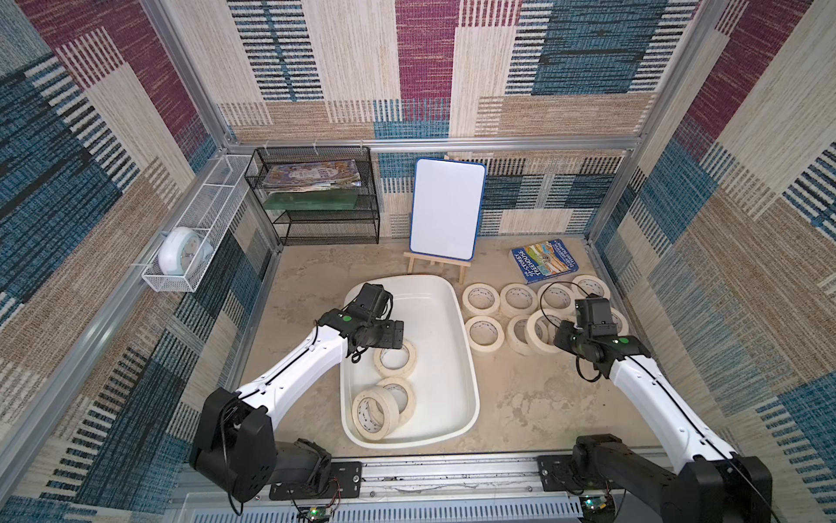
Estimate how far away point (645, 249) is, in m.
0.99
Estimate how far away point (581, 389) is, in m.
0.88
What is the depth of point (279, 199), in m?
1.03
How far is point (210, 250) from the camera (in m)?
0.73
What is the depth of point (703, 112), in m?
0.78
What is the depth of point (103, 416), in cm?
58.5
